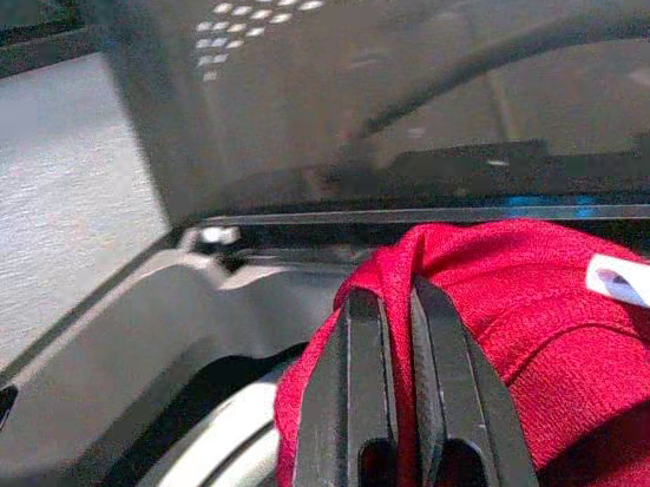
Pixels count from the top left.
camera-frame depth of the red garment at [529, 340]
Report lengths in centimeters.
9.3
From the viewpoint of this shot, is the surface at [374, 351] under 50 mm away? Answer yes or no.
no
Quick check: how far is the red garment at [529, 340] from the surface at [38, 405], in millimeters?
297
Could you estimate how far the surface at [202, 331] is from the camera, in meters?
0.343
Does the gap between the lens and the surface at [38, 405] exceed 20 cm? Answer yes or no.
yes
